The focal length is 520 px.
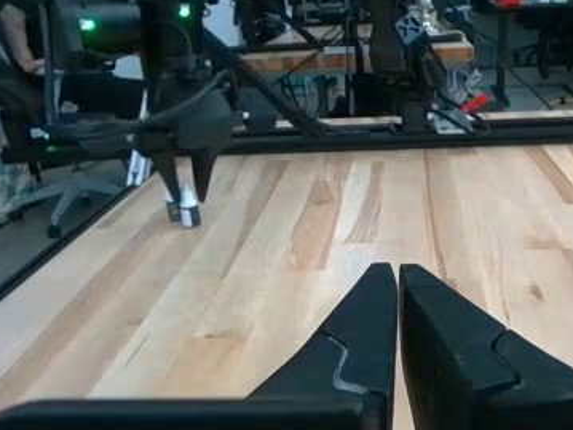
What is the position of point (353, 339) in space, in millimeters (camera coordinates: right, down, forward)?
(10, 17, 73)

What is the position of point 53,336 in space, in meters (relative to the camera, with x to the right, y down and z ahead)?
(-0.173, 0.091, 0.422)

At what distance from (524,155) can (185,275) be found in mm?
459

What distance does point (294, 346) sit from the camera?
37.4cm

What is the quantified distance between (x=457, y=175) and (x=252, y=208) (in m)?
0.248

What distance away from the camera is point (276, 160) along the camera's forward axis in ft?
2.467

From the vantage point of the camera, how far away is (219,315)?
0.420 metres

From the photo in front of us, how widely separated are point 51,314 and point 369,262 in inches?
10.37

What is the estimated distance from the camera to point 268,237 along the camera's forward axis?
53.2cm

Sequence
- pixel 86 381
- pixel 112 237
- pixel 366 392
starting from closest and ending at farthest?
pixel 366 392
pixel 86 381
pixel 112 237

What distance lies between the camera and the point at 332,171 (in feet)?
2.246

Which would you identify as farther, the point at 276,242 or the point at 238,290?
the point at 276,242

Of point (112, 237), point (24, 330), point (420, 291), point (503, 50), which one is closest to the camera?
point (420, 291)

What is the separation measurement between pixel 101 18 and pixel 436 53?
0.429 metres

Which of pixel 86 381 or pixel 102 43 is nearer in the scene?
pixel 86 381

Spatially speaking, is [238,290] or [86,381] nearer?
[86,381]

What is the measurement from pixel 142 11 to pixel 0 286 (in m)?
0.266

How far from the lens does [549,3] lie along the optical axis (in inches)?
115.81

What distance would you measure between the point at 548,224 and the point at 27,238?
21.27 inches

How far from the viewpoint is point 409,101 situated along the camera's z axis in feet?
2.372

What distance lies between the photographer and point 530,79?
335.0cm

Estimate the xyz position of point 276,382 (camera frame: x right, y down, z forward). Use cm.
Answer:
(-0.1, 2.0, 6.3)

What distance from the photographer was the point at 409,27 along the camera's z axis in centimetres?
65.0
